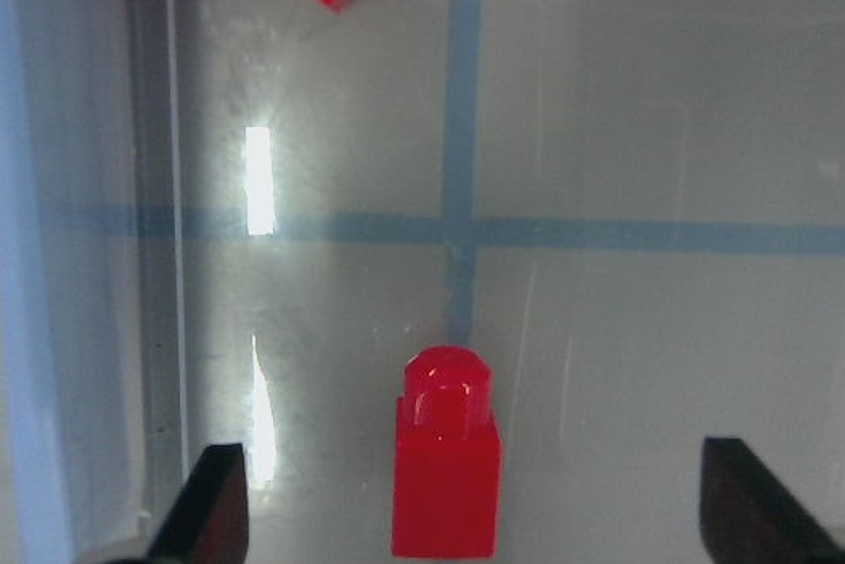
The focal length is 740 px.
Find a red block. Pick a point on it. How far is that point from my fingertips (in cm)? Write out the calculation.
Where the fingertips would meet: at (468, 455), depth ≈ 16.0 cm
Red block: at (445, 481), depth ≈ 24.8 cm
Forward = object depth − fingertip depth = 24.8 − 16.0 = 8.8 cm
Right of the fingertips ≈ -0.1 cm
Down from the fingertips ≈ 4.1 cm
Straight-line distance = √(forward² + right² + down²) = √(8.8² + (-0.1)² + 4.1²) = 9.7 cm
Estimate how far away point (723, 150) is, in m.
0.258
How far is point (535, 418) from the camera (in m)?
0.275
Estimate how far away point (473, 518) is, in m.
0.251
